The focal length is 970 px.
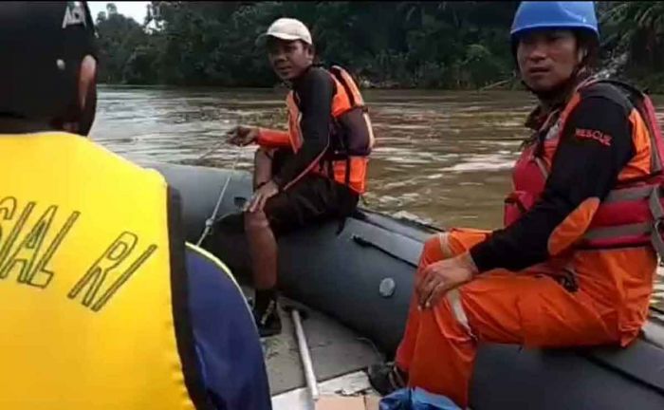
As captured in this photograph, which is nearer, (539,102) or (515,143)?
(539,102)

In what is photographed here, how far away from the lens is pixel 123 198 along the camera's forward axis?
1.01 metres

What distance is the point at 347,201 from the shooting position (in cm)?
389

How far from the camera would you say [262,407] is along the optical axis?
44.0 inches

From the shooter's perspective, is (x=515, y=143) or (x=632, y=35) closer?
(x=515, y=143)

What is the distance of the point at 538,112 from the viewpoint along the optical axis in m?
2.43

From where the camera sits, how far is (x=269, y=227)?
386 centimetres

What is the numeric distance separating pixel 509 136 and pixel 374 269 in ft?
29.6

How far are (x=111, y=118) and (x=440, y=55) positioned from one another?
13197 millimetres

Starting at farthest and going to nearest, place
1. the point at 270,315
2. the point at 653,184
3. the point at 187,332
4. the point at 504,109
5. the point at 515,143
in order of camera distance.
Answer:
the point at 504,109, the point at 515,143, the point at 270,315, the point at 653,184, the point at 187,332

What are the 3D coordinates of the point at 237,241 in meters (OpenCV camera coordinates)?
(-0.43, 0.16, 4.37)

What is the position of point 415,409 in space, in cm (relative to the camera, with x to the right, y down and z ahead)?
(20, 50, 235)

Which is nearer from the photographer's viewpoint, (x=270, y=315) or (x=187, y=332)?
(x=187, y=332)

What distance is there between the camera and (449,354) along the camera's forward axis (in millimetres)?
2324

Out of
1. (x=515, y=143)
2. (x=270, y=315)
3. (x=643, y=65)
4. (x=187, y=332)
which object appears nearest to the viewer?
(x=187, y=332)

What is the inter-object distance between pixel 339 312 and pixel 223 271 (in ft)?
8.80

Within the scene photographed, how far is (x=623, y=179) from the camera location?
2.19 meters

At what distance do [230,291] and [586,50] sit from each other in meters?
1.51

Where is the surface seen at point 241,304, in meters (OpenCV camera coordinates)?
(-0.10, 0.11, 1.05)

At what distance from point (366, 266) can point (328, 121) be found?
1.92ft

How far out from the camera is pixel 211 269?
104cm

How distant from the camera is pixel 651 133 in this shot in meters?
2.21

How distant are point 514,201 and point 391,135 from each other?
34.0 ft
